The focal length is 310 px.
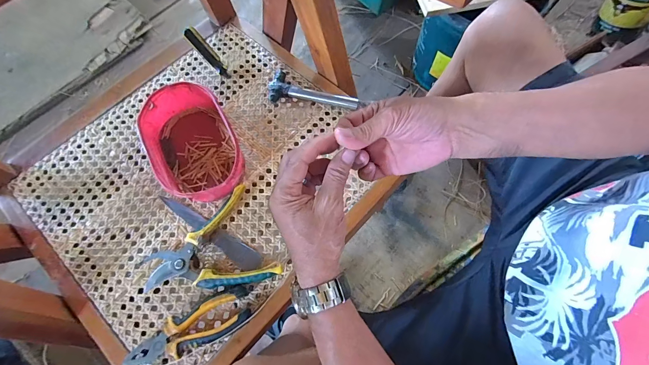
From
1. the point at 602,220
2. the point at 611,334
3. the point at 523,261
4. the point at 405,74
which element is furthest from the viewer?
the point at 405,74

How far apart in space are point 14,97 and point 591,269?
1576 millimetres

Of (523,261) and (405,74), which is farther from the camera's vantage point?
(405,74)

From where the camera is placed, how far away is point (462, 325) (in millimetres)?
387

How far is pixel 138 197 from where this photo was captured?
1.527 ft

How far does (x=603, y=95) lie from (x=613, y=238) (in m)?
0.141

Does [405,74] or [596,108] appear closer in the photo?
[596,108]

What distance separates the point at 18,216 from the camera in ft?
1.505

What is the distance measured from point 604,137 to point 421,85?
0.834m

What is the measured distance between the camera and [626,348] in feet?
0.759

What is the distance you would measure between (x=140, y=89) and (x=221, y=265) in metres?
0.347

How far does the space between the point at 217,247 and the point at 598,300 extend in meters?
0.425

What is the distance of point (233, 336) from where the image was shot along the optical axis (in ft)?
1.293

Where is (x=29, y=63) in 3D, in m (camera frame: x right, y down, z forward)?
(-1.037, -0.418, 1.079)

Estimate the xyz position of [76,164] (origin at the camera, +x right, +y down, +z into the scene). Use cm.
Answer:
(-39.2, -2.8, 48.7)

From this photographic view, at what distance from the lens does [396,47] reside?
1151 millimetres

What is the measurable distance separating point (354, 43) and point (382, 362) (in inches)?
44.02

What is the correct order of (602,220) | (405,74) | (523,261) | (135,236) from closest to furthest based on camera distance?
(602,220) → (523,261) → (135,236) → (405,74)

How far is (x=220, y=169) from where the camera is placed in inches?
18.49

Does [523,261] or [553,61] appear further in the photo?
[553,61]

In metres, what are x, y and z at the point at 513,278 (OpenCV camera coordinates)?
(0.212, 0.108, 0.345)

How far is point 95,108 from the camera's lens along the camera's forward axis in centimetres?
52.3

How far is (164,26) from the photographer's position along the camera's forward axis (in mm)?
1172
